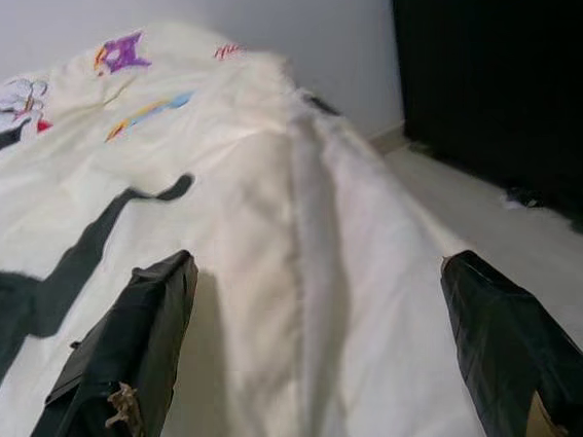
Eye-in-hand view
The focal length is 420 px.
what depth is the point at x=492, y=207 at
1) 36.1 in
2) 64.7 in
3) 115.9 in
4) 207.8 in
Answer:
1) 36.1 in
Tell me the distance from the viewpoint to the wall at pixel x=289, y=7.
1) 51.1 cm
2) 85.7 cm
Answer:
2) 85.7 cm
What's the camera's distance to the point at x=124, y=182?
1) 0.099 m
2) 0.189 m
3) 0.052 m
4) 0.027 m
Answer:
2) 0.189 m
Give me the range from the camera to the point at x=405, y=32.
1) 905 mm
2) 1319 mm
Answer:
1) 905 mm
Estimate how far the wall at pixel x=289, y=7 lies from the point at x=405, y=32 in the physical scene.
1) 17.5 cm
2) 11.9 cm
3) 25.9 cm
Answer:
3) 25.9 cm
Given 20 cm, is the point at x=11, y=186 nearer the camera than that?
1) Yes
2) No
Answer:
2) No
